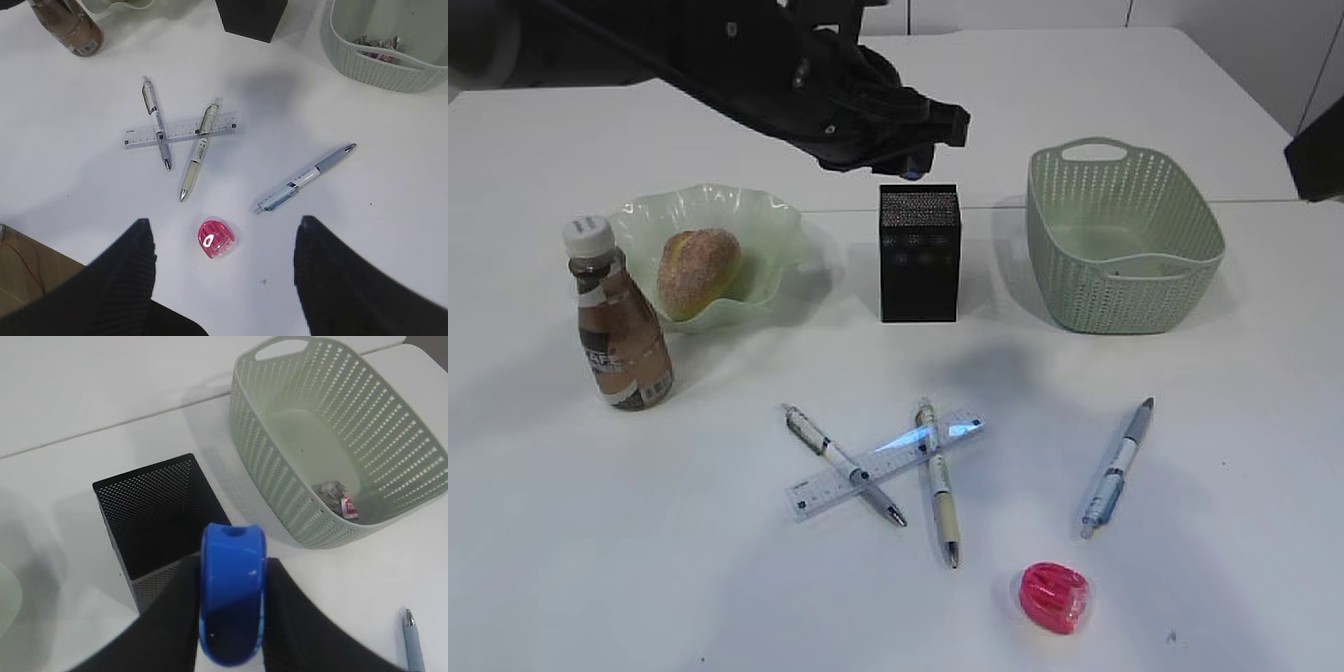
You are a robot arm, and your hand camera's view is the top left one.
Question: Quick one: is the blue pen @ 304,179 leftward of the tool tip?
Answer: no

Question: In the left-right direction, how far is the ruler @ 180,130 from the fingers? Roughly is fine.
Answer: left by 2 inches

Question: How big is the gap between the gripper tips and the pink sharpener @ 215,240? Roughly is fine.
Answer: ~12 inches

